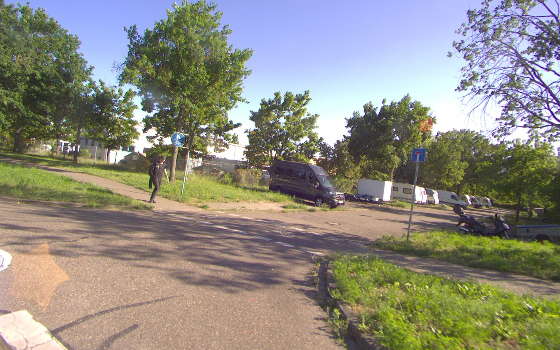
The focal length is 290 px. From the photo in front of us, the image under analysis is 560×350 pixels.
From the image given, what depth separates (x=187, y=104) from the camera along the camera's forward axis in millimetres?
15079

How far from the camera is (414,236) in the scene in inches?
429

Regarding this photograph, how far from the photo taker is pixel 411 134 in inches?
1108

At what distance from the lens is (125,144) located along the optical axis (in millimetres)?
30186

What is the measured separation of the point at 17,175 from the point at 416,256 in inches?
588

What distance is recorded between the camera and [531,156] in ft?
74.8

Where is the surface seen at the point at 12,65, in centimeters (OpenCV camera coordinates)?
(-1153, -483, 1236)

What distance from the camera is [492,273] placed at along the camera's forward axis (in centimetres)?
637

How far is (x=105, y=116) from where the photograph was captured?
24.4 metres

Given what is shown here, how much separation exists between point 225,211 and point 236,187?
28.4 ft

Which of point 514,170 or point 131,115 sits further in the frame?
point 131,115

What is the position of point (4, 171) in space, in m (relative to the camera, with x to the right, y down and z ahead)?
(-12.59, -0.51, 13.11)

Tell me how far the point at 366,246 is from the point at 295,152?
2134cm

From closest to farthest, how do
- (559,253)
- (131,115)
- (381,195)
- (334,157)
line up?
1. (559,253)
2. (381,195)
3. (131,115)
4. (334,157)

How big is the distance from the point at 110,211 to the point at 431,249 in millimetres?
9337

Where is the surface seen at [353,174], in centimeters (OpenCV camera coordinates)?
(921, -98, 3683)

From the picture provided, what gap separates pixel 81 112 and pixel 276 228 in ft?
67.7

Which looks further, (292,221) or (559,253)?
(292,221)

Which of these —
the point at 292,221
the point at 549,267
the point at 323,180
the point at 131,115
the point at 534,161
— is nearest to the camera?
the point at 549,267

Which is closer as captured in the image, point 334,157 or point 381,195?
point 381,195

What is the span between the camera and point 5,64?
12311mm

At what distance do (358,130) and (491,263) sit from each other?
26011 millimetres

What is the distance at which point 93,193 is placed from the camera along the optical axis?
10.1m
